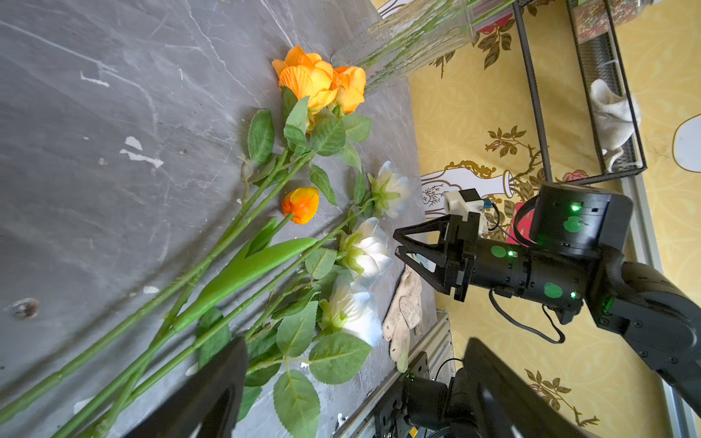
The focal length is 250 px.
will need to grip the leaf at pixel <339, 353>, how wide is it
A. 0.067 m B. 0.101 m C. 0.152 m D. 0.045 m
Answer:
D. 0.045 m
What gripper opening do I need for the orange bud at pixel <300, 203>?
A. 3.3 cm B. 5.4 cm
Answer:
A. 3.3 cm
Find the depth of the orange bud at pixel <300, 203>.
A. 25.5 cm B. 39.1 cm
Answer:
A. 25.5 cm
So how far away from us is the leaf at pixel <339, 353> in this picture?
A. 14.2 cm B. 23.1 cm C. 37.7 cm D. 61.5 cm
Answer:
B. 23.1 cm
